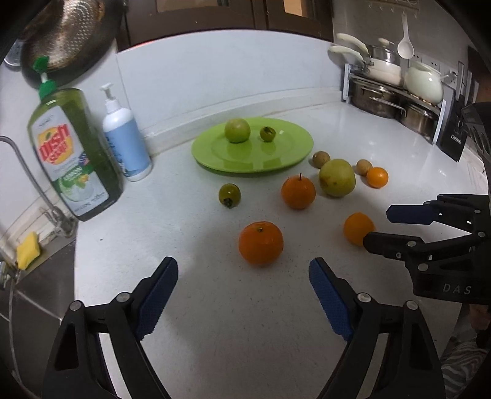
In this picture, how far from the camera is the dish soap bottle at (120,128)? In cm, please. -> 23.5
For a two-finger grasp, how wide is the orange at (261,240)? In cm, please. -> 4.0
gripper aperture needed for the small dark green fruit at (229,194)? In cm, please. -> 2.9
How far is the small dark green fruit at (229,194) to the orange at (261,240)? In cm, please. -> 8.3
Quick one: depth of the pale green round fruit at (336,175)? In cm, please. -> 20.5
Of the two, the orange at (261,240) and the small dark green fruit at (229,194), which is closest to the camera? -> orange
